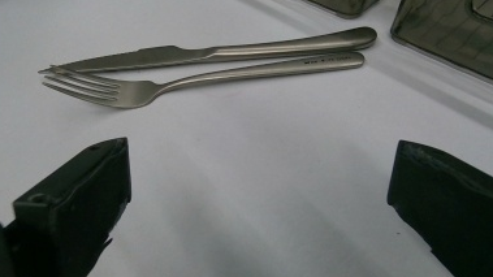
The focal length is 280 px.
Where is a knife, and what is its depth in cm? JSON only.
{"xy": [355, 39], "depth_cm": 18.2}
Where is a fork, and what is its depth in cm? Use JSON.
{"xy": [107, 91], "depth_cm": 18.6}
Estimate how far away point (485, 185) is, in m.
0.062
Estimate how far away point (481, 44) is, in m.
0.148
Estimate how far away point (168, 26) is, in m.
0.226
